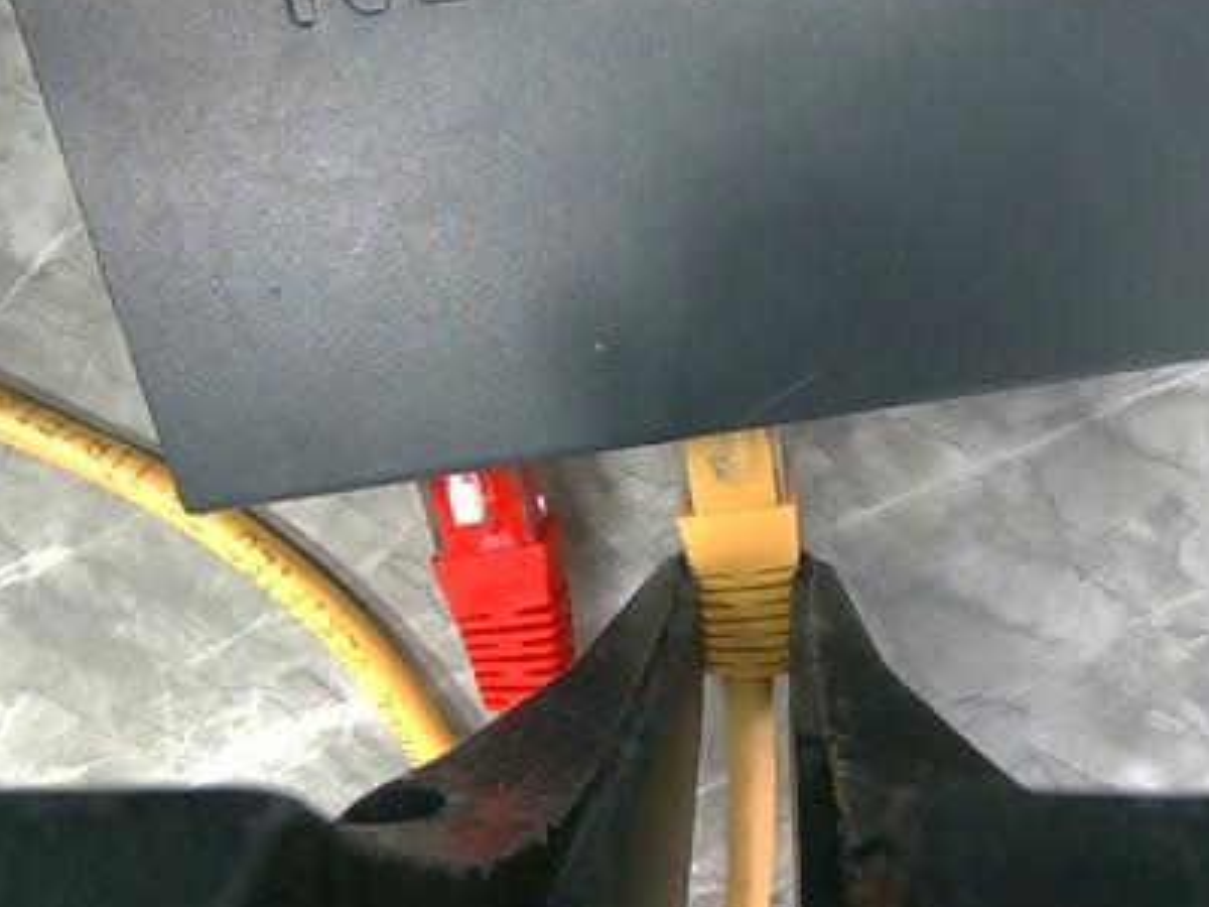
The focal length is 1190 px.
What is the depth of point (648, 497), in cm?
14.9
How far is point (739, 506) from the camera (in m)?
0.135
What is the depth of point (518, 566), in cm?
13.7
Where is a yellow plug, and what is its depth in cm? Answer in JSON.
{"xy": [742, 539], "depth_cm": 13.6}
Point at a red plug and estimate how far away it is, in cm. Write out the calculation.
Pixel: (500, 585)
Endpoints: (444, 598), (566, 579)
Size in pixels = √((566 - 444)² + (598 - 579)²) = 123 px
True size ≈ 1.4 cm
Depth = focal length · true size / size in pixels = 1190 · 1.4 / 123 = 13.5 cm
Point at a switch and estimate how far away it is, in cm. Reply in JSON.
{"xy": [853, 49], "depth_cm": 10.8}
